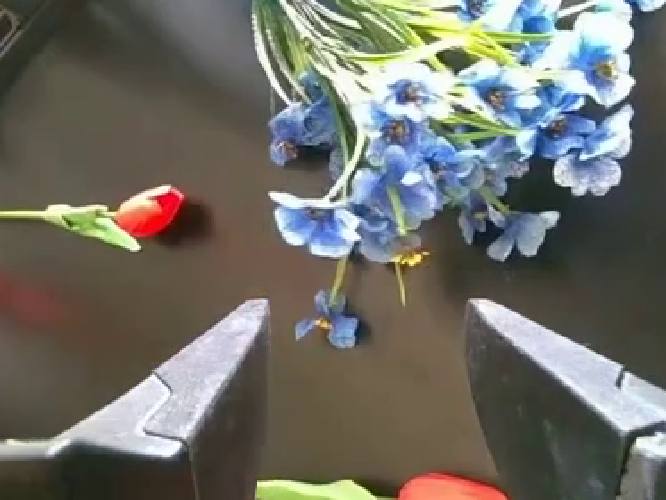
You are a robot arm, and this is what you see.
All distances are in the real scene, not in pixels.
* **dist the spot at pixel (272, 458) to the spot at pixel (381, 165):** 6.9 in
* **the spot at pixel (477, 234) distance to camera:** 11.5 in
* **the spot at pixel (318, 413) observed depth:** 12.0 in
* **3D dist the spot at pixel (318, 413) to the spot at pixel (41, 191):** 12.5 in
